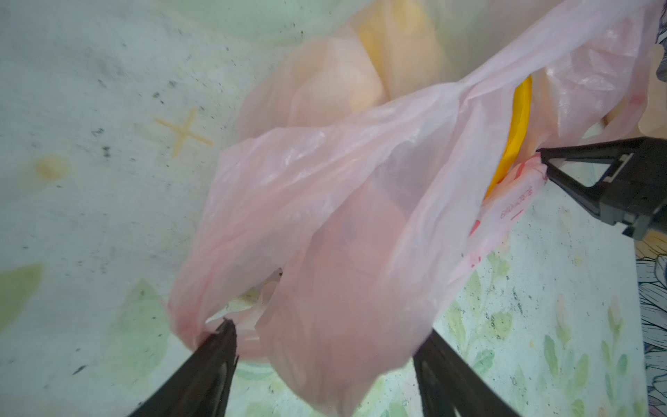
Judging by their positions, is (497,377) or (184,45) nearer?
(184,45)

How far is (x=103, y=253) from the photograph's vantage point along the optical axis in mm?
125

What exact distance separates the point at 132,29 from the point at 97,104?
0.050m

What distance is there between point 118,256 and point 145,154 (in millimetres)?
55

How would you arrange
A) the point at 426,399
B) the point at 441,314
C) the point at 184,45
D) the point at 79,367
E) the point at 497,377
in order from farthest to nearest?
1. the point at 497,377
2. the point at 441,314
3. the point at 184,45
4. the point at 79,367
5. the point at 426,399

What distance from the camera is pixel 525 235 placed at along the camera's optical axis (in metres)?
0.302

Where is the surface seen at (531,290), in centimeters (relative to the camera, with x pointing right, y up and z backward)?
(25.9, -10.5, -29.4)

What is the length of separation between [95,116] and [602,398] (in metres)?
0.649

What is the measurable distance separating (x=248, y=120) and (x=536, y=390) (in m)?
0.415

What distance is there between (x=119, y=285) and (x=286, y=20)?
205mm

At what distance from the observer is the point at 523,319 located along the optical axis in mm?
280

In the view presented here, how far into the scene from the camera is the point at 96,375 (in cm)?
11.9

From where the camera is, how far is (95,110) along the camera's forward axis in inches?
5.14

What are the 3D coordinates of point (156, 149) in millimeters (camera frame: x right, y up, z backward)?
(-101, 29, -141)

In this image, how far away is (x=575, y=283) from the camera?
34.5 centimetres

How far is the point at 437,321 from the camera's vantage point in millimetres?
221

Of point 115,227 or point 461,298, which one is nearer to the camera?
point 115,227

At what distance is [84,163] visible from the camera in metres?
0.126

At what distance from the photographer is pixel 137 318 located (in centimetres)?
12.8

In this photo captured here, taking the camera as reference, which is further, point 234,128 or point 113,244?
point 234,128

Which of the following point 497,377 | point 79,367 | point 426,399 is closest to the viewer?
point 426,399

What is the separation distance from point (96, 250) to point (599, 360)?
23.91 inches

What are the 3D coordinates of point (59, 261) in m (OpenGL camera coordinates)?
(-0.134, -0.029, -0.118)
